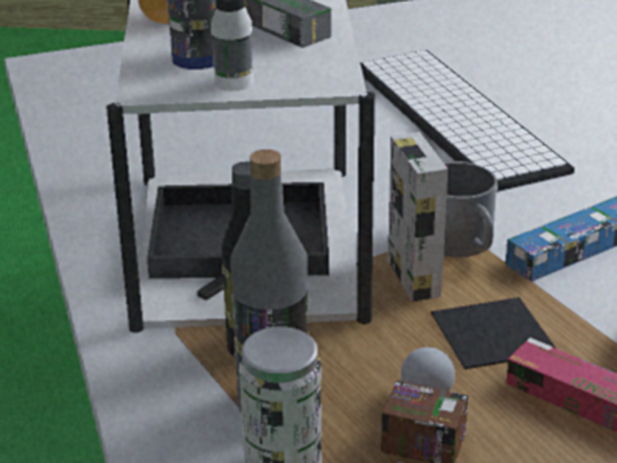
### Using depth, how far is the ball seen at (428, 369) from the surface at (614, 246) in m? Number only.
0.40

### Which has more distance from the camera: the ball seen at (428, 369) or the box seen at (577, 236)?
box

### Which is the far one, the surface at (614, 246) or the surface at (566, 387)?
surface at (614, 246)

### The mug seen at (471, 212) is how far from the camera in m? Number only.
1.58

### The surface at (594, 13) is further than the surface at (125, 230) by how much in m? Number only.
0.86

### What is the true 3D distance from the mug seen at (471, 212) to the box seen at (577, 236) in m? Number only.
0.13

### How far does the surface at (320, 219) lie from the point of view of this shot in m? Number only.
1.63

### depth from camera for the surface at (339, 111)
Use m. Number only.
1.73

